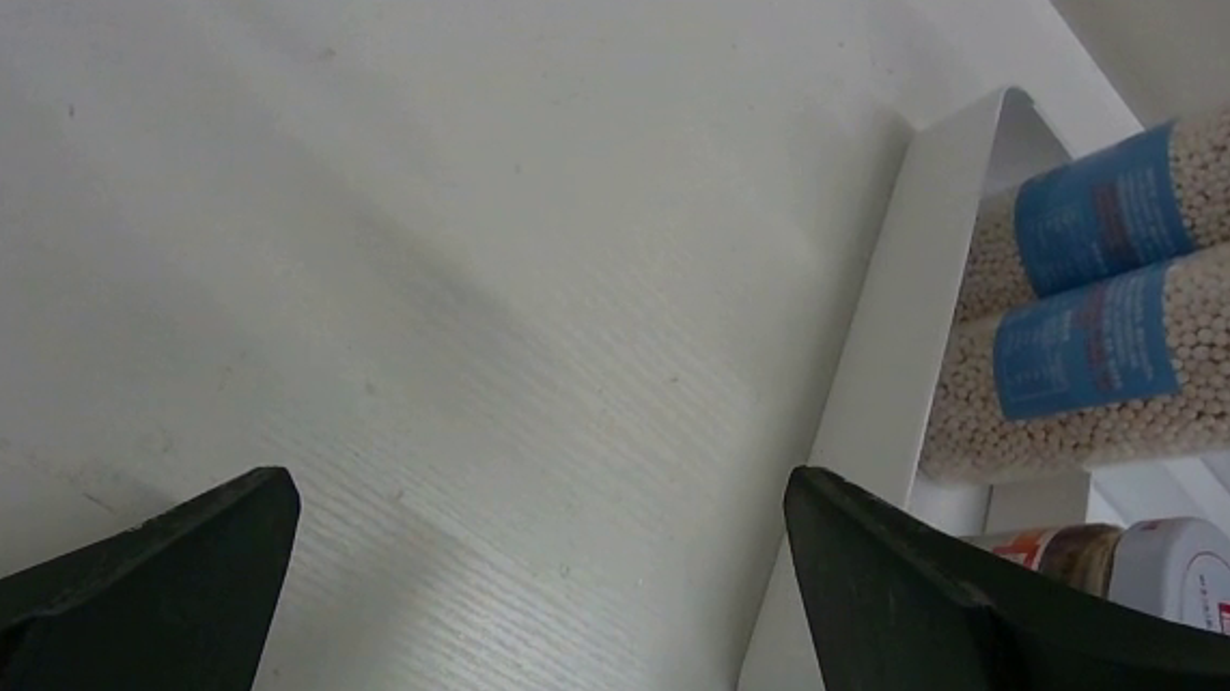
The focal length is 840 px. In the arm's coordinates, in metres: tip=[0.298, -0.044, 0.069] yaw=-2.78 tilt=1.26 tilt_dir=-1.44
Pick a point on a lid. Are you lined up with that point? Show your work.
Lid: at (1179, 573)
Spot straight below the gripper: (399, 527)
Gap right in the image ≈ 0.150 m
Gap up in the image ≈ -0.012 m
Image right, in the arm's axes = (cos(yaw), sin(yaw)) = (cos(-2.78), sin(-2.78)) = (-0.935, -0.354)
Image up, in the arm's axes = (-sin(yaw), cos(yaw)) = (0.354, -0.935)
Move = gap right × image right + gap up × image up = 0.150 × (-0.935, -0.354) + (-0.012) × (0.354, -0.935) = (-0.144, -0.042) m
New position = tip + move = (0.298, -0.044) + (-0.144, -0.042) = (0.154, -0.086) m
Length of the move = √((-0.144)² + (-0.042)²) = 0.150 m
Lined up (within 0.02 m)? 0.150 ≥ 0.02, so no
